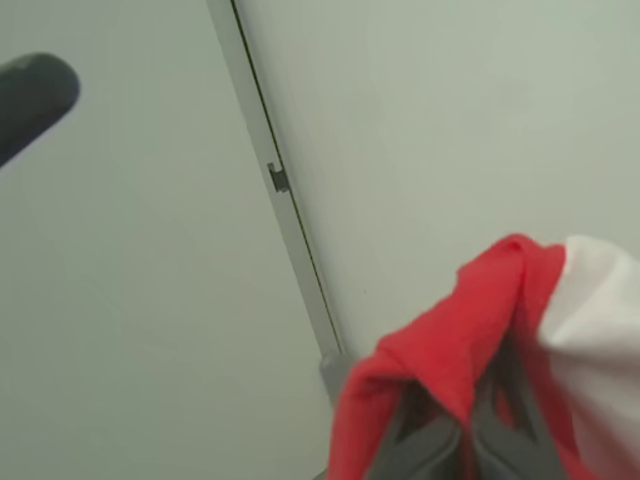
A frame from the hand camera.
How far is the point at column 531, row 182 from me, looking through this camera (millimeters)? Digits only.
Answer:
569
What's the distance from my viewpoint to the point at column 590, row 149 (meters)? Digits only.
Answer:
0.502
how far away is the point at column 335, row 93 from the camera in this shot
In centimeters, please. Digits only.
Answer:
76.7
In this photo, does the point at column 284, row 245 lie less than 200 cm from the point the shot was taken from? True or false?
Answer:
True
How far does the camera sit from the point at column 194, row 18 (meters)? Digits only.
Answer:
0.744
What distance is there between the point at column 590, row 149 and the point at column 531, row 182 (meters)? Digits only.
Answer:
0.077
